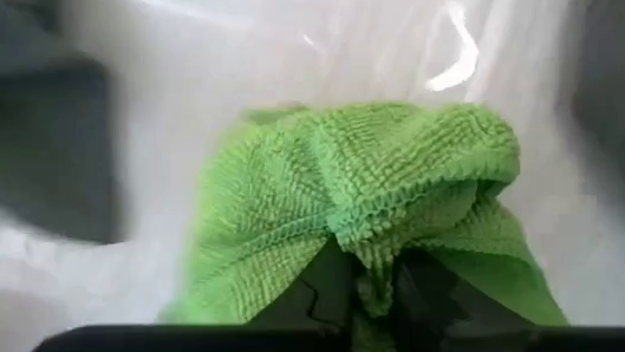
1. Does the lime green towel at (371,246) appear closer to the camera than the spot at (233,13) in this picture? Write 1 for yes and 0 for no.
1
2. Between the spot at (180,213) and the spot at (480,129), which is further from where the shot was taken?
spot at (180,213)
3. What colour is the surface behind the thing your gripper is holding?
Whitish grey
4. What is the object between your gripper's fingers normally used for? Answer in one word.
Cleaning
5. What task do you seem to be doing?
I seem to be picking up or moving a cloth with the gripper.
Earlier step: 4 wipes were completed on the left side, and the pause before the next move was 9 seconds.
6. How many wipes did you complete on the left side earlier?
I completed 4 wipes on the left side.
